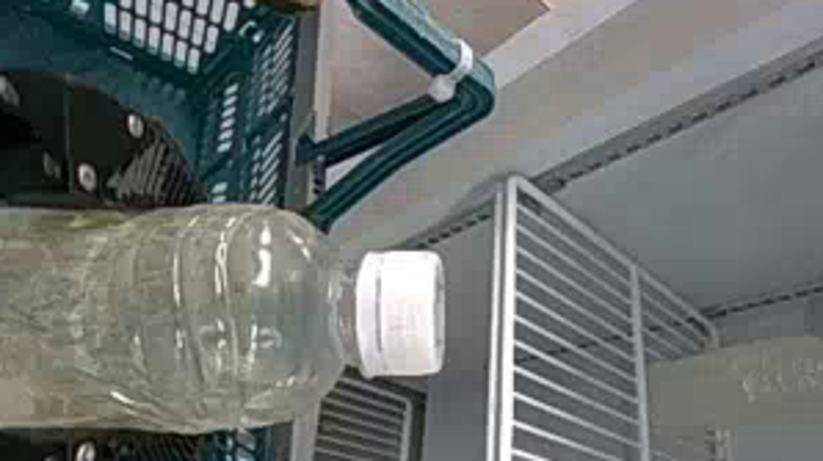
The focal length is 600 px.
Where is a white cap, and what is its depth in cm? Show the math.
Position in the image: (401, 277)
Edge pixels: (400, 252), (400, 374)
Size in pixels = 374 − 252 = 122 px
Actual size ≈ 2.9 cm
Depth = focal length × actual size ÷ size in pixels = 600 × 2.9 ÷ 122 = 14.3 cm
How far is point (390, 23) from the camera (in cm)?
19.1
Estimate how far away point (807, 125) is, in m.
0.359
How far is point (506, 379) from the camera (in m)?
0.345
